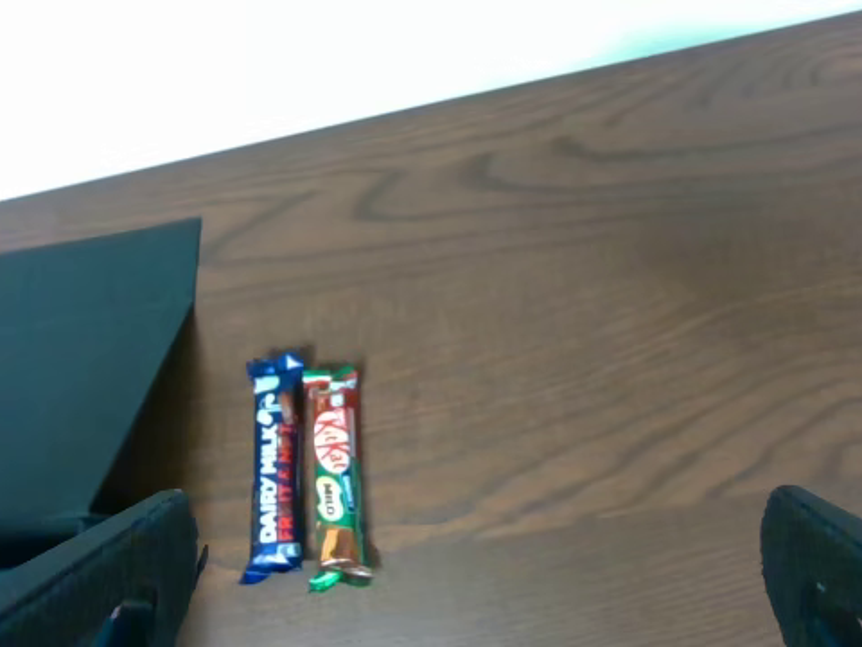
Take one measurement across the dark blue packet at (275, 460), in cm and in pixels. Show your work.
Actual span ≈ 14.1 cm
Edges: (271, 571), (279, 354)
Apparent span = √((279 − 271)² + (571 − 354)²) = 217 px
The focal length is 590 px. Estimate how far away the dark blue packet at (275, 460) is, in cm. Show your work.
Distance = focal length × actual span ÷ apparent span = 590 × 14.1 ÷ 217 = 38.3 cm
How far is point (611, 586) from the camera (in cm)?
34.3
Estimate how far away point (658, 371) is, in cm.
38.6
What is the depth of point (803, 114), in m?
0.44
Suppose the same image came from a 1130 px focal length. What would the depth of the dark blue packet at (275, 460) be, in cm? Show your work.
Distance = focal length × actual span ÷ apparent span = 1130 × 14.1 ÷ 217 = 73.4 cm
